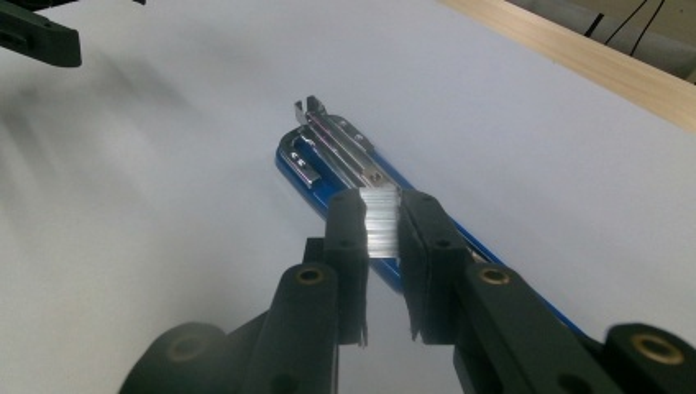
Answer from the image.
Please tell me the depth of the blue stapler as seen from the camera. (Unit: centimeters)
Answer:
Approximately 21.8 cm.
